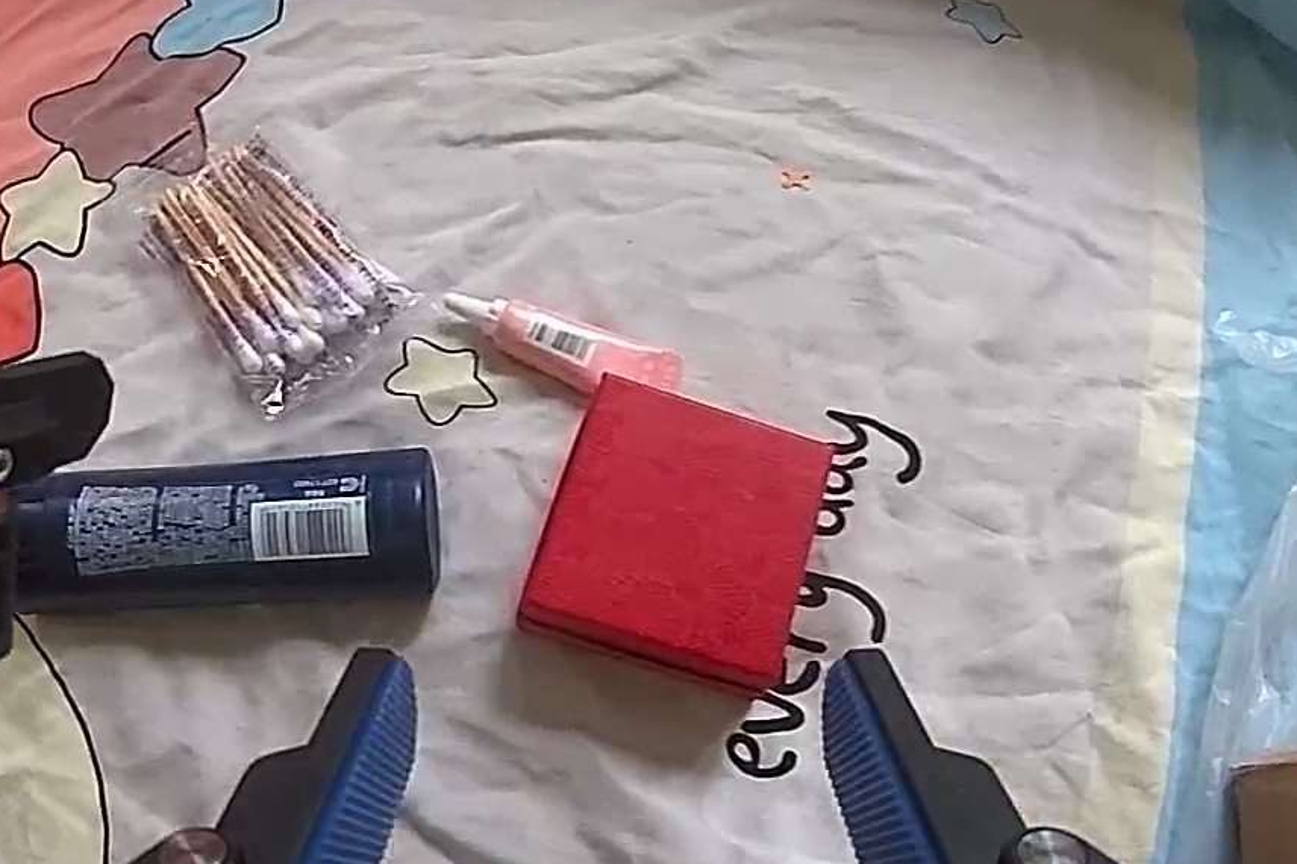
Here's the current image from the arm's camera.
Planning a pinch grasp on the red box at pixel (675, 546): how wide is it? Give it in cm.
Roughly 6.7cm.

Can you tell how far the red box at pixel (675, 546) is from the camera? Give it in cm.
I'd say 23.7cm.

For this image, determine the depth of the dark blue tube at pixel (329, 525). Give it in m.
I'd say 0.237m.

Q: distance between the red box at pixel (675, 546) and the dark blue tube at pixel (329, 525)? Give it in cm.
9.1cm

